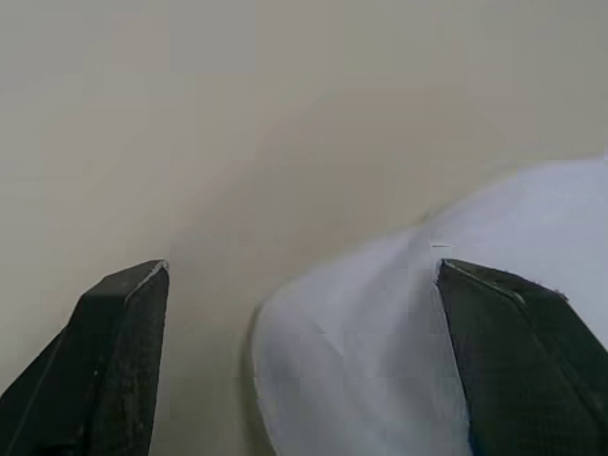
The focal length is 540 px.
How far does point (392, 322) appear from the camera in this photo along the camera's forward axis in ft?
0.326

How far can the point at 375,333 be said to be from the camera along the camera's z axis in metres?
0.098

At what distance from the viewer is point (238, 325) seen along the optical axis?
0.375 ft

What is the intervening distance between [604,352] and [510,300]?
1.3cm

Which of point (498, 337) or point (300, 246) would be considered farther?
point (300, 246)

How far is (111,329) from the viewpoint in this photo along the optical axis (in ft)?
0.224

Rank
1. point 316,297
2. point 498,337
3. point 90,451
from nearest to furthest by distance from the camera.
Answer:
point 90,451 < point 498,337 < point 316,297

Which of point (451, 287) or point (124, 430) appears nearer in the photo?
point (124, 430)

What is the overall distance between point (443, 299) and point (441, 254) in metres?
0.015

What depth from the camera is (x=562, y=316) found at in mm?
74

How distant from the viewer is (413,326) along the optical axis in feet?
0.328

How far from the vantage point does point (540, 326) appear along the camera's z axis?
0.072 m

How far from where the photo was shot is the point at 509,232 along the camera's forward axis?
12.7 centimetres

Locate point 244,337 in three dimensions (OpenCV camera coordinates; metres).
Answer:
(-0.013, 0.023, 0.114)

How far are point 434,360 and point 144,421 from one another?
0.170ft

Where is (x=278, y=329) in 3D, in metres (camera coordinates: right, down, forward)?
(-0.006, 0.022, 0.115)

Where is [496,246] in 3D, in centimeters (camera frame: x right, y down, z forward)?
(4.2, 0.4, 12.2)

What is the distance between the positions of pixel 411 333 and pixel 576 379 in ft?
0.118

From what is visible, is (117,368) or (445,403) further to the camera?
(445,403)

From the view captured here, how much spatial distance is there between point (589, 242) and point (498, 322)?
0.065 m

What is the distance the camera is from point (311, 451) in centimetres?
9.3

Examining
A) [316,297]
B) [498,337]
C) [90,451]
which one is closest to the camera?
[90,451]

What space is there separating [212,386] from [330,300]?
30 millimetres
